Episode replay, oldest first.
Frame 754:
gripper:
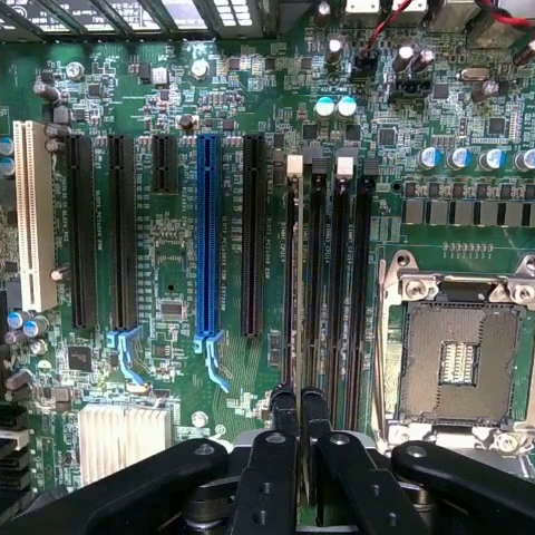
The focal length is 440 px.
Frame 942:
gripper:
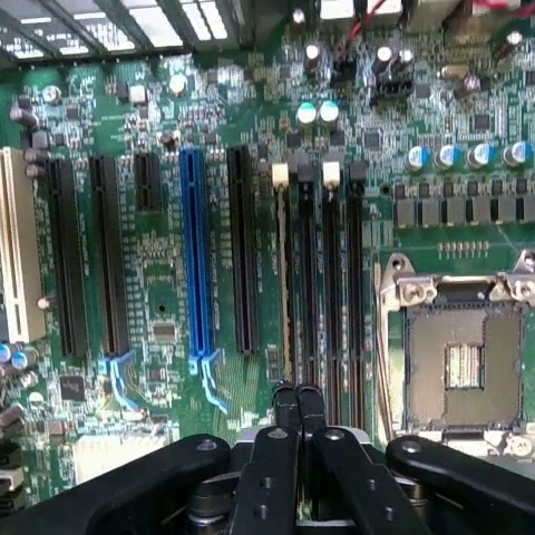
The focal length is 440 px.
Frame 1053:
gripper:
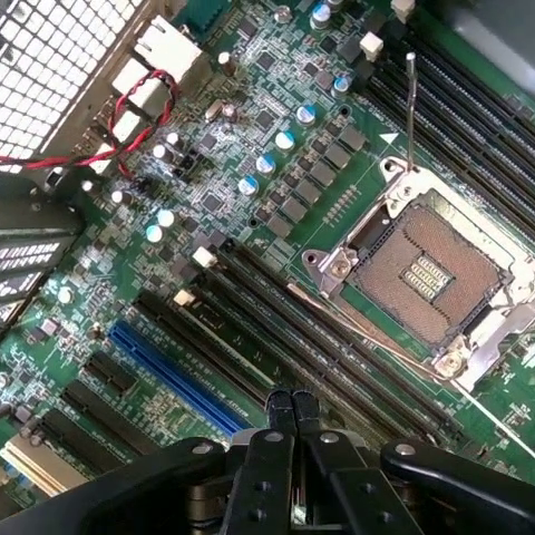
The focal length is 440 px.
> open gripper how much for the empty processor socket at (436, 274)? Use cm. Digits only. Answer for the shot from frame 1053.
5.8
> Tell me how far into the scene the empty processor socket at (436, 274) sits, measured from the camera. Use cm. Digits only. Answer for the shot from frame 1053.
20.6
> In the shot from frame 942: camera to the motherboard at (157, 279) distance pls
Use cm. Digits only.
20.2
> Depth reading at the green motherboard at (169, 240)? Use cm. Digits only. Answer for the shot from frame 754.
20.7
